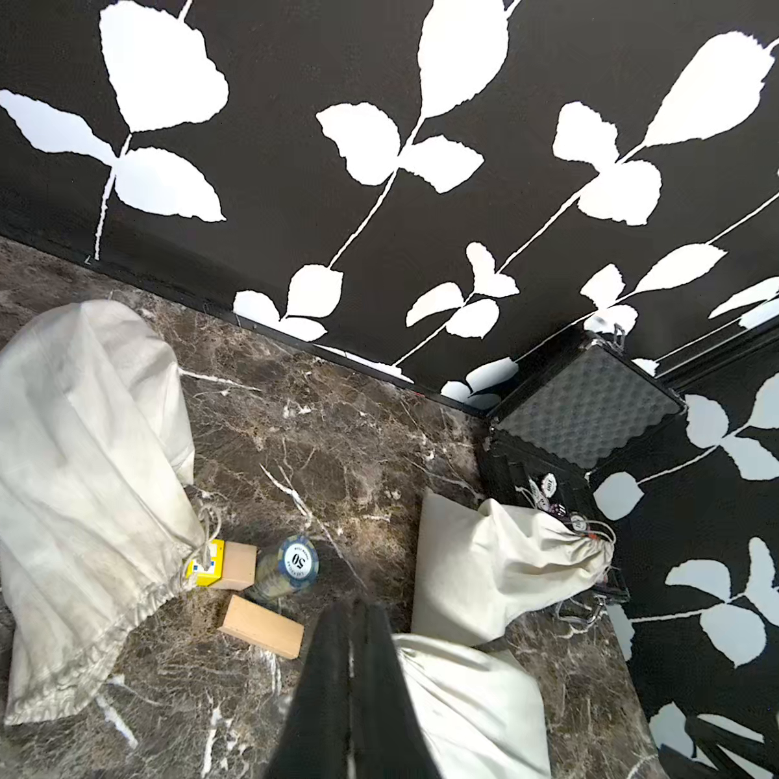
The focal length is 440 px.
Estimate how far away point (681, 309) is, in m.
0.670
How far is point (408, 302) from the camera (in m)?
0.600
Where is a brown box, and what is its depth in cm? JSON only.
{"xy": [239, 553], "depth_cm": 37.7}
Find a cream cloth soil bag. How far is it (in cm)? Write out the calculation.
Pixel: (502, 561)
Edge pixels: (501, 635), (520, 507)
Apparent size = √((520 - 501)² + (635 - 507)²) = 129 px
Real size ≈ 14.3 cm
Depth = focal length · real size / apparent size = 440 · 14.3 / 129 = 48.8 cm
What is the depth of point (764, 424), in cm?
70.1
